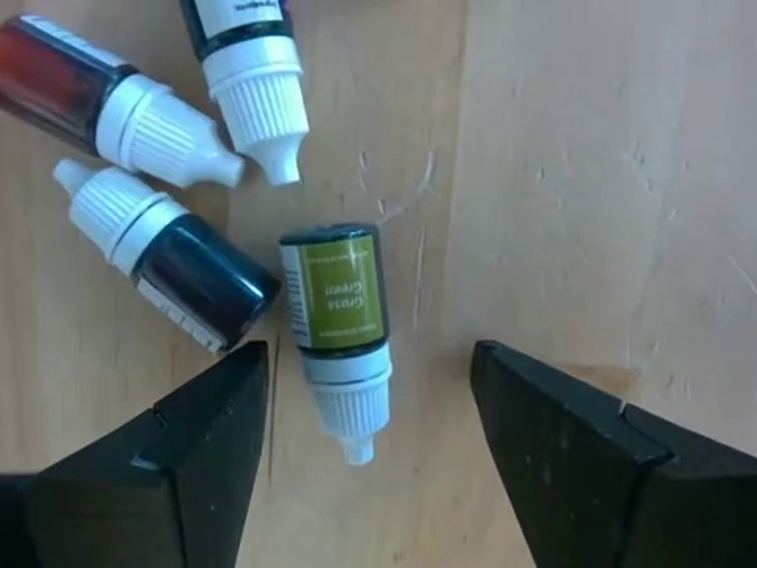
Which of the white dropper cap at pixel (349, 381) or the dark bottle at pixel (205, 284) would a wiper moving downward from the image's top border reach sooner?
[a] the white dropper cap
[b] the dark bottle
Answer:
b
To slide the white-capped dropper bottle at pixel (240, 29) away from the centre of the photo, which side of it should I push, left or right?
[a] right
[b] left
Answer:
a
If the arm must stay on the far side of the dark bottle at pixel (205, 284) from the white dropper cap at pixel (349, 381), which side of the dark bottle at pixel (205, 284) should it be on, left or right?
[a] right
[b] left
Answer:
b
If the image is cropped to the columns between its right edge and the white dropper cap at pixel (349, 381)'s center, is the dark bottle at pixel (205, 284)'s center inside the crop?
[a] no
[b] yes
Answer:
a
